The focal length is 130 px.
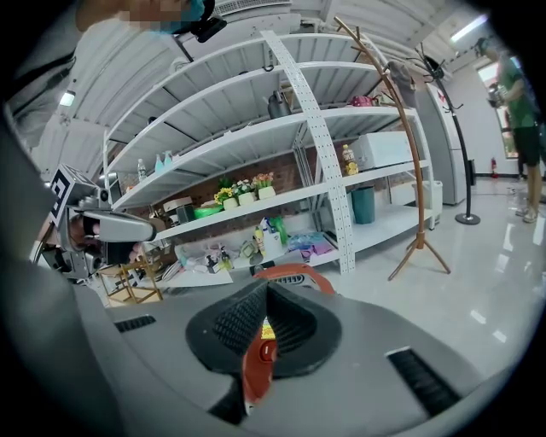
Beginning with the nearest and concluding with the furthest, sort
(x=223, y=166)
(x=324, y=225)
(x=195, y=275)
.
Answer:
1. (x=195, y=275)
2. (x=223, y=166)
3. (x=324, y=225)

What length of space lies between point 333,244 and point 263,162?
40.81 inches

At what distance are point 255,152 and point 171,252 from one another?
1.410 metres

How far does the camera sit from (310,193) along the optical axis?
0.684m

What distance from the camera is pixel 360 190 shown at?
0.879 meters

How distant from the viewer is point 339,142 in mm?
1168

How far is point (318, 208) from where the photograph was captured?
1.242m

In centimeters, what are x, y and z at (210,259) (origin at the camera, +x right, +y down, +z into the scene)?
(-47.0, 30.9, 92.0)

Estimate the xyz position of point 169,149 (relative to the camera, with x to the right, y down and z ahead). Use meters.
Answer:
(-1.093, -0.746, 1.072)

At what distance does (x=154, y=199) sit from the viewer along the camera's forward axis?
1247 millimetres

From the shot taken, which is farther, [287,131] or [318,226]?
[318,226]

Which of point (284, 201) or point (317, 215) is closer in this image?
point (284, 201)

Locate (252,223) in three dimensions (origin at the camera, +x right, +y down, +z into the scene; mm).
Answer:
(-204, 46, 1434)

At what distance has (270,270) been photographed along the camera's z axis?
316 mm

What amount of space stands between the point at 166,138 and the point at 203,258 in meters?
1.170

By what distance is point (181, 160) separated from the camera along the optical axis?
0.677 meters

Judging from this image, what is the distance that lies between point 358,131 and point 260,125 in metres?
1.087

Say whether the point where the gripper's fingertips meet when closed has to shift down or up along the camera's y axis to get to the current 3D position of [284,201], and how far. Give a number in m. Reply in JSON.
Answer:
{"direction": "up", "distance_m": 0.147}

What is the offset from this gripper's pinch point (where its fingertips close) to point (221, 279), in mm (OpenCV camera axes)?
(-347, 378, 730)

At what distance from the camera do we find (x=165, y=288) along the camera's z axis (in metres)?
1.212

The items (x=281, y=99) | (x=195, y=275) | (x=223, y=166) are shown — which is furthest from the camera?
(x=223, y=166)

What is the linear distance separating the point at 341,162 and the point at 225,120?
1.249 meters

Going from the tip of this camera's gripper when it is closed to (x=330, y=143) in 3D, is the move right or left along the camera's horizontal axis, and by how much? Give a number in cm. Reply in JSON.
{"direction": "right", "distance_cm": 34.1}

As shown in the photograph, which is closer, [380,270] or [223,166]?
[380,270]

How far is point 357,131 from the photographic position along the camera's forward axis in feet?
3.303

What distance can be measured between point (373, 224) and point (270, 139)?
105.1 cm

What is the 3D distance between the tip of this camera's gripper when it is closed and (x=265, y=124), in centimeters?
77.4
